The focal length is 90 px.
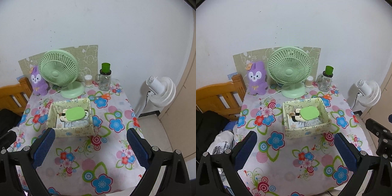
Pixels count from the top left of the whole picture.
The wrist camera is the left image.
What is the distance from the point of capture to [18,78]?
547 mm

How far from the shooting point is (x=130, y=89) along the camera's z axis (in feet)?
2.81

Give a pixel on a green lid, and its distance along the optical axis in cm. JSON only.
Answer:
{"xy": [105, 68], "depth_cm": 52.0}

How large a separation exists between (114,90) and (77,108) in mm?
321

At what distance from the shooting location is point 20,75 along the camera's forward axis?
53.7 cm

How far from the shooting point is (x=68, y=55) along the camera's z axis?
0.36 meters

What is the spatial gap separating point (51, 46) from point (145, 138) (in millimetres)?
1460

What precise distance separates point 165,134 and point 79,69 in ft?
4.96

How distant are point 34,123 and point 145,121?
4.689 ft

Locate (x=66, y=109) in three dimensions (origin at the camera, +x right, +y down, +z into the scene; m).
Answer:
(-0.154, 0.056, 0.437)

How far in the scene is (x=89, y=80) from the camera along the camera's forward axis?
0.63 m

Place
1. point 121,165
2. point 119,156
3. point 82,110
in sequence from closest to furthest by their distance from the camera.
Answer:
point 121,165
point 119,156
point 82,110

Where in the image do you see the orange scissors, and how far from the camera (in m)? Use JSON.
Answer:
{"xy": [104, 96], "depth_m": 0.599}

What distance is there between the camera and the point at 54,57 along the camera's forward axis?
1.151 feet

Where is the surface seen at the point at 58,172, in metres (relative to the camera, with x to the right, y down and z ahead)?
(-0.157, 0.312, 0.267)

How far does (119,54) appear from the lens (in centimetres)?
60.7

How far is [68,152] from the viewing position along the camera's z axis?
342 millimetres

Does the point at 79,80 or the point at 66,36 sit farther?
the point at 79,80

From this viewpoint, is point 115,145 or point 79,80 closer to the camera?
point 115,145
